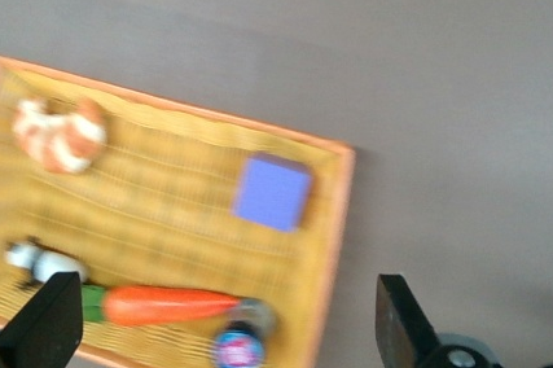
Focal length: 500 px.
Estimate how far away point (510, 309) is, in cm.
52.4
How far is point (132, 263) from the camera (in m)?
0.57
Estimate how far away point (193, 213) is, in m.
0.56
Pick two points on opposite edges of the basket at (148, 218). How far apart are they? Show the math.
True size: about 27.9 cm
Edges: (110, 366), (178, 102)
Size in pixels = sqrt((178 - 110)^2 + (366 - 102)^2) = 273 px
